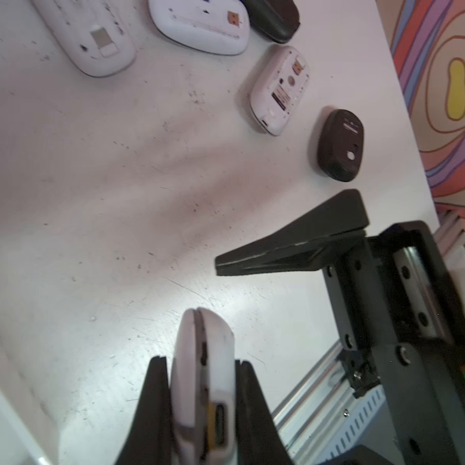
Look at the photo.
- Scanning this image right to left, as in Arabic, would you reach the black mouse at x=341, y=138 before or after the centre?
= before
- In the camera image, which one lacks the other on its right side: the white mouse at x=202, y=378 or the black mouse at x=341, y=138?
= the black mouse
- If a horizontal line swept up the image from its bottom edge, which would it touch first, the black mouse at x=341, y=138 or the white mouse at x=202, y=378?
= the white mouse
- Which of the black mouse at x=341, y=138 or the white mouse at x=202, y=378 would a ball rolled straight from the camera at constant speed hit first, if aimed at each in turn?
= the white mouse
